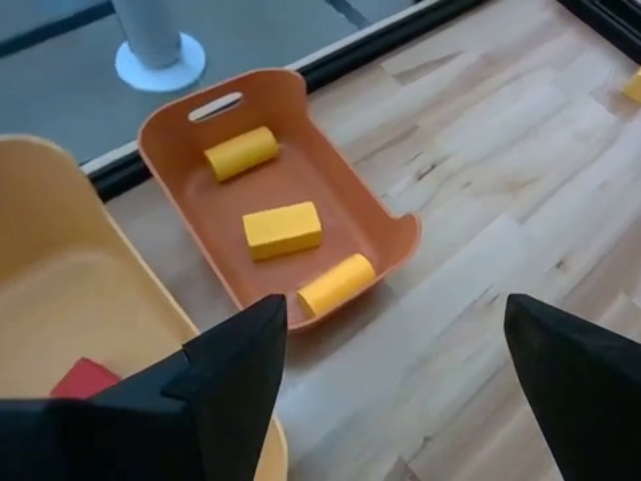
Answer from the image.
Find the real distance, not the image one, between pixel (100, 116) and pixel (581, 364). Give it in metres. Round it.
1.64 metres
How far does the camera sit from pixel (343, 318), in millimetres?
360 millimetres
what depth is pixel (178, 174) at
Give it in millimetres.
384 millimetres
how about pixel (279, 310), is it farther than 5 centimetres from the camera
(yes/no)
Yes
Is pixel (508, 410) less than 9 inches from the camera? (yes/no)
No
